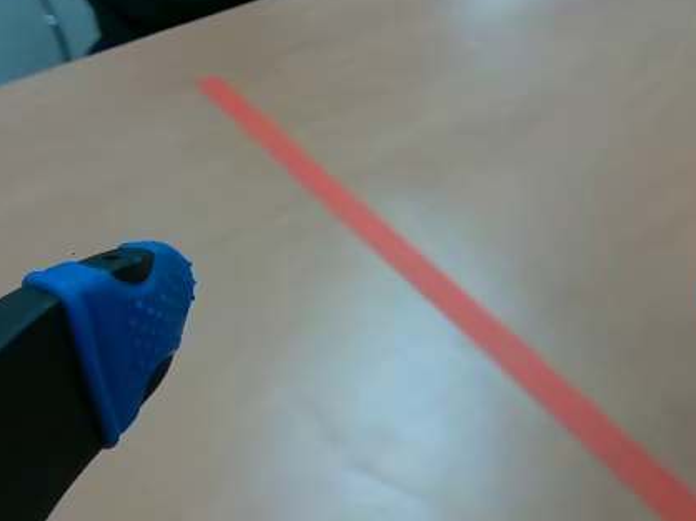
Of the spot at pixel <112, 421> and the spot at pixel <293, 333>, the camera is closer to the spot at pixel <112, 421>.
The depth at the spot at pixel <84, 448> is nine centimetres.
By my estimate, the spot at pixel <678, 335> is thirty-two centimetres from the camera.
